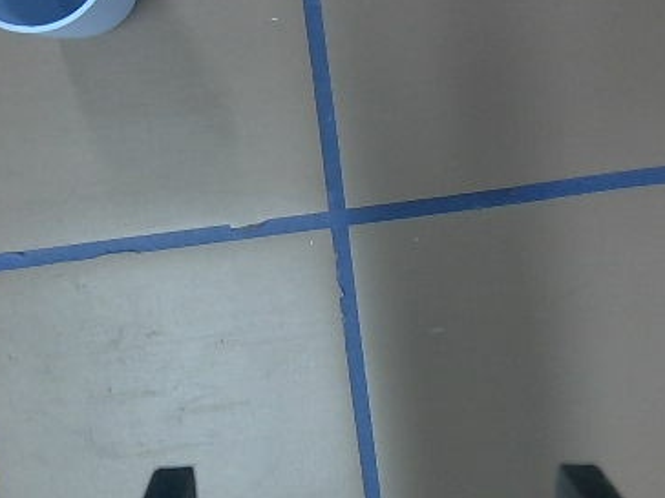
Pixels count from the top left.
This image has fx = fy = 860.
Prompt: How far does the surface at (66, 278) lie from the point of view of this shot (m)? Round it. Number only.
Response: 0.50

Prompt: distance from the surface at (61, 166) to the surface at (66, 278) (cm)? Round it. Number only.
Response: 7

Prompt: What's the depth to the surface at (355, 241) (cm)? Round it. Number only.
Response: 50

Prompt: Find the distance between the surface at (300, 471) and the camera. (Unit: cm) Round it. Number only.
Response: 52

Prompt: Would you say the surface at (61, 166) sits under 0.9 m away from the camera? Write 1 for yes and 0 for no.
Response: 1

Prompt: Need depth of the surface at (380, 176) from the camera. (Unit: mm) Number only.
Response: 492

